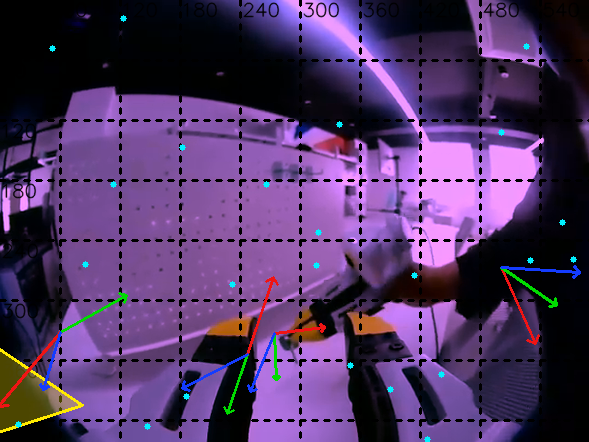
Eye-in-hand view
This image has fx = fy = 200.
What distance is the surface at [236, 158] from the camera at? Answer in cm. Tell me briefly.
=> Roughly 33.8 cm from the viewpoint.
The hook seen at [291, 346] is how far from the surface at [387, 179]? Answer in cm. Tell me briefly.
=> About 504.9 cm apart.
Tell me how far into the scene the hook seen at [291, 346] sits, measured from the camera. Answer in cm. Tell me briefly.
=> 22.9 cm from the camera.
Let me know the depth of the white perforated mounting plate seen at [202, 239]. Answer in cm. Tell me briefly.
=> I'd say 31.2 cm.
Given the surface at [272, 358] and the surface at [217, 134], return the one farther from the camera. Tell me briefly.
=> The surface at [217, 134] is further away.
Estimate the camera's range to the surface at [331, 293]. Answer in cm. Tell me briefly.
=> Maybe 24.9 cm.
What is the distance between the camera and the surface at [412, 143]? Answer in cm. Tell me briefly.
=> 433.3 cm, roughly.
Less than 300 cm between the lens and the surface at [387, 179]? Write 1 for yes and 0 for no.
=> 0
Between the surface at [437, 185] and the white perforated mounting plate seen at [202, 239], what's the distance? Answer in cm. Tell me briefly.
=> Roughly 535.3 cm in a straight line.
